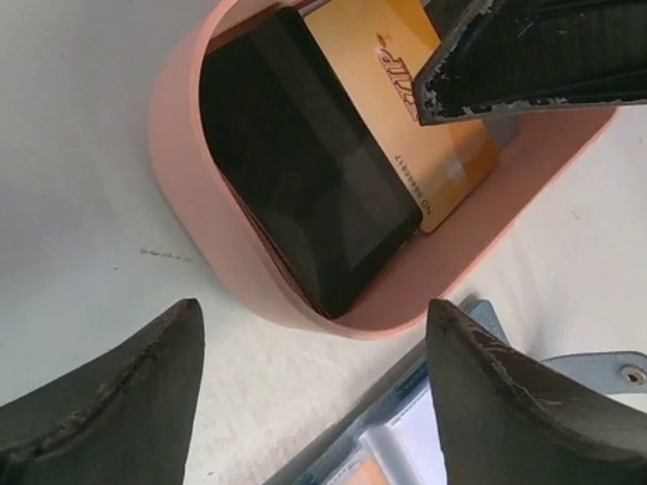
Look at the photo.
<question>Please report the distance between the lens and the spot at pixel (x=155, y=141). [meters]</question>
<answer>0.156 m</answer>
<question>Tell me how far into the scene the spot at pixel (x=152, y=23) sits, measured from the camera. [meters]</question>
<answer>0.178 m</answer>
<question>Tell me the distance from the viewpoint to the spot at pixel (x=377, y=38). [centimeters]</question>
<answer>21.0 cm</answer>
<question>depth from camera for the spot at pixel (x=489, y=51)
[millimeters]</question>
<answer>149 mm</answer>
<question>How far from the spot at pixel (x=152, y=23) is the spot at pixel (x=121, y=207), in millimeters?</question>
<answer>56 mm</answer>
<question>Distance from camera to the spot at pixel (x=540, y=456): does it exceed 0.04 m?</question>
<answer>yes</answer>
